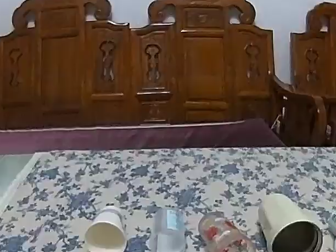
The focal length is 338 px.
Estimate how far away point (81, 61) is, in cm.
156.7
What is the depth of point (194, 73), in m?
1.583
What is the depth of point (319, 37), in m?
1.538
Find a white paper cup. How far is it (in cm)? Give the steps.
Position in the image: (106, 231)
Edges: (85, 232), (126, 232)
Size in the image = 126 − 85 = 41 px
Actual size ≈ 6.7 cm
Depth = focal length × actual size / size in the image = 338 × 6.7 / 41 = 55.2 cm
